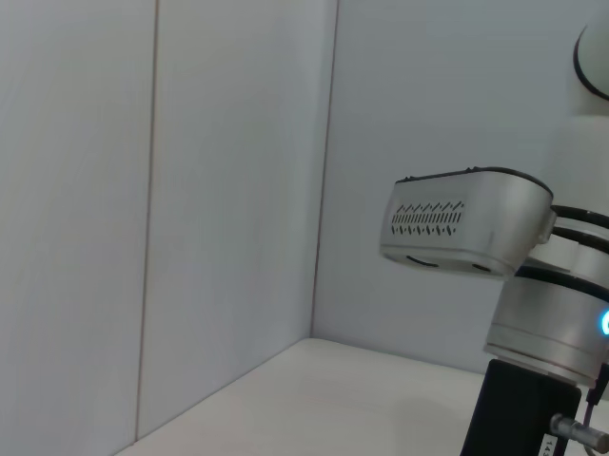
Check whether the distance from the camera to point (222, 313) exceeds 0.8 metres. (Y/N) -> N
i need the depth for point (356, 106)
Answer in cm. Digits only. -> 79
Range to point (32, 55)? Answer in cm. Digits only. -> 36
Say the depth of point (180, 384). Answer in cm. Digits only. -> 56
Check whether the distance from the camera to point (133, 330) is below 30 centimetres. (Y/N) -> N
